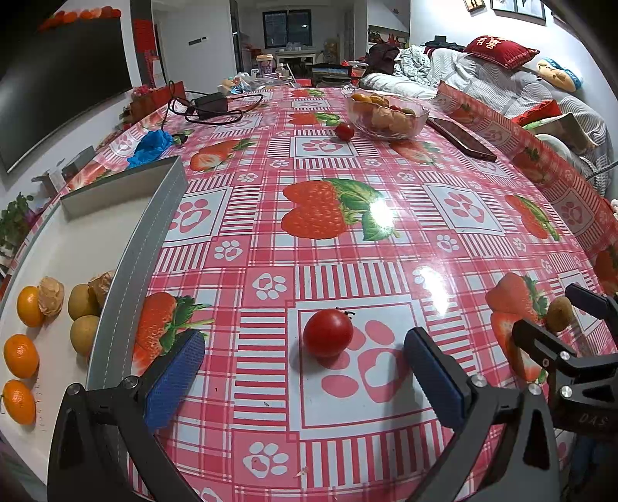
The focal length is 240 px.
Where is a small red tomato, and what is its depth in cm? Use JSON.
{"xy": [327, 333], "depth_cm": 9.8}
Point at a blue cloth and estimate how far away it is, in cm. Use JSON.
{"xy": [155, 141], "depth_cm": 27.9}
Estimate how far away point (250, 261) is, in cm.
14.8
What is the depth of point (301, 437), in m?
0.084
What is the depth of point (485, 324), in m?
0.110
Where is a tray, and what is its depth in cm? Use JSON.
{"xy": [112, 224], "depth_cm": 18.2}
